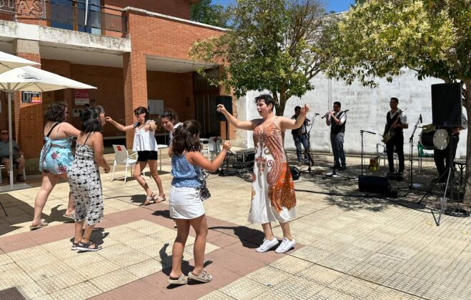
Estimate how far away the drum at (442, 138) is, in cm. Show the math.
Edges: (441, 128), (441, 150)
Physical span ≈ 36.0 cm
Span in pixels = 150 - 128 = 22 px
Focal length ≈ 370 px
Depth = focal length * physical span / span in pixels = 370 * 36.0 / 22 = 605.5 cm
